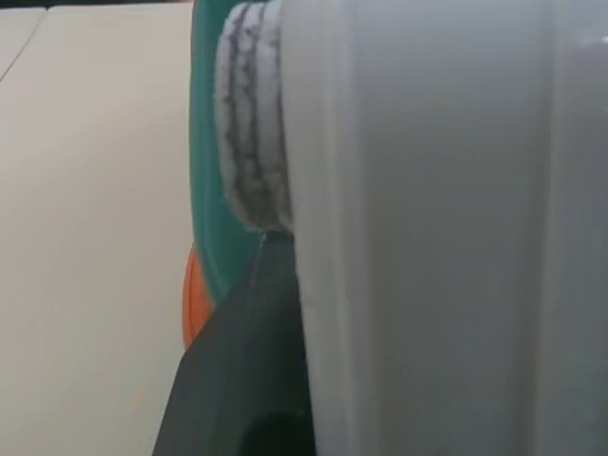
What's the depth to the spot at pixel [304, 421]? Answer in a sentence.
Looking through the camera, the spot at pixel [304, 421] is about 6.2 cm away.

Tell me the distance from the viewpoint to the spot at pixel [229, 127]. Answer in a sentence.
In this image, the depth of the spot at pixel [229, 127] is roughly 6.3 cm.

How far is the spot at pixel [301, 338] from where the picture was taken? Answer in a sentence.
The camera is separated from the spot at pixel [301, 338] by 6.6 cm.

Work out how far the spot at pixel [226, 306] is from the camera's viewpoint. Answer in a sentence.
The picture puts the spot at pixel [226, 306] at a depth of 7.3 cm.

Depth reading at the spot at pixel [296, 378]? Answer in a sentence.
In camera coordinates, the spot at pixel [296, 378] has a depth of 6.3 cm.

Along the viewing direction, how far away is the spot at pixel [248, 197]? Answer in a sentence.
The spot at pixel [248, 197] lies at roughly 6.4 cm from the camera.

